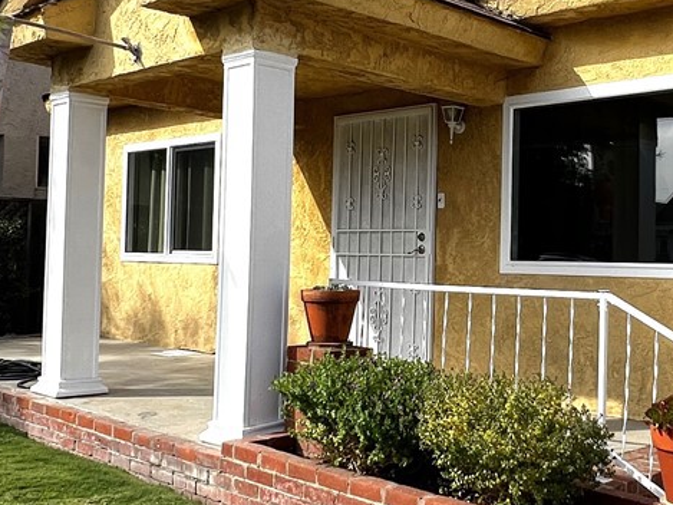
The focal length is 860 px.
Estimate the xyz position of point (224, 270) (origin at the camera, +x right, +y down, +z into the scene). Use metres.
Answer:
(-0.64, 0.10, 5.31)

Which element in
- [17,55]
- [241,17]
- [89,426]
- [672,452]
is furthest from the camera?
[17,55]

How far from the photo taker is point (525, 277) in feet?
20.4

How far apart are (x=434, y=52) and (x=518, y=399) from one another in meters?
2.93

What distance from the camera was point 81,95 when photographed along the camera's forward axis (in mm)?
7249

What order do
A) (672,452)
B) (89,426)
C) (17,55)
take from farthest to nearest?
(17,55), (89,426), (672,452)

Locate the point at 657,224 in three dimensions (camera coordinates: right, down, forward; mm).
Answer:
(2099, -180, 5406)

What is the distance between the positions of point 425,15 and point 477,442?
9.44 feet

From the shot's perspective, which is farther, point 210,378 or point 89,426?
point 210,378

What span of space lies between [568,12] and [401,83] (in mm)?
1236

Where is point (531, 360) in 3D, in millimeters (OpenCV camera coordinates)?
(1439, 798, 6246)

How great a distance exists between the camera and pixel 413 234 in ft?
23.6

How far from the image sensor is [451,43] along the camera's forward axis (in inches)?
221

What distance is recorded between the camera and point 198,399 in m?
6.99

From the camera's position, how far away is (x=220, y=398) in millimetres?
5362

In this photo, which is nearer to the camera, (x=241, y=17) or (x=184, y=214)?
(x=241, y=17)

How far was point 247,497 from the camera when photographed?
4.86m

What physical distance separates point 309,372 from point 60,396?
302 cm

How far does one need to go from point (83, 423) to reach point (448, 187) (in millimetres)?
3140

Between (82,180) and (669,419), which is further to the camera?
(82,180)

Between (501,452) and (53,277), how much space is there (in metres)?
4.62

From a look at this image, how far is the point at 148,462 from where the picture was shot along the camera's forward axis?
565 centimetres

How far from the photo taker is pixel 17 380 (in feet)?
25.4
